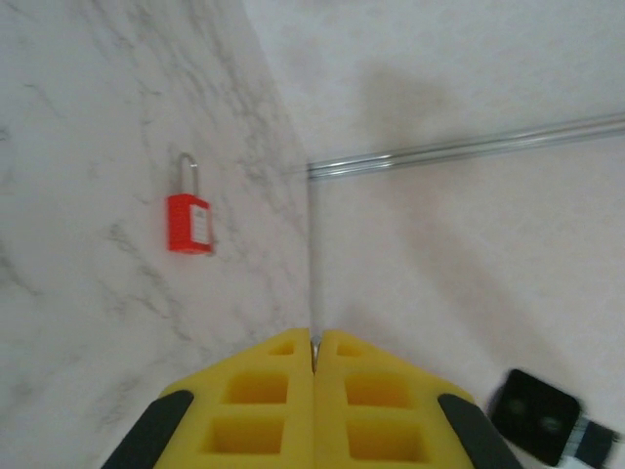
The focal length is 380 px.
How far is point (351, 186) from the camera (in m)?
0.926
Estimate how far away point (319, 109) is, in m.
0.779
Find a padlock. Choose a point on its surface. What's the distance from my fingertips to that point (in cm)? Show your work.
Where the fingertips would meet: pixel (315, 352), depth ≈ 9.5 cm
Padlock: pixel (189, 224), depth ≈ 30.5 cm
Ahead = object depth − fingertip depth = 30.5 − 9.5 = 21.0 cm
Right of the fingertips ≈ -9.8 cm
Down from the fingertips ≈ -3.7 cm
Total distance = √(ahead² + right² + down²) = √(21.0² + (-9.8)² + (-3.7)²) = 23.5 cm
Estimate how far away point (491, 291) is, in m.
0.755
